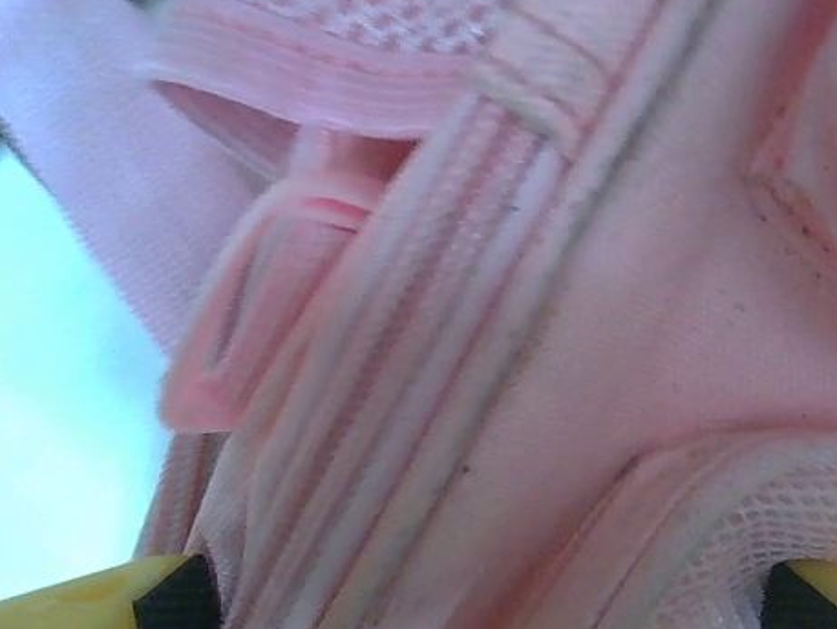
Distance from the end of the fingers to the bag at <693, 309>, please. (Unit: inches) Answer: 1.8
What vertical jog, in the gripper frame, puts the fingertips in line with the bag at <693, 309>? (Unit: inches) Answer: 1.3 up
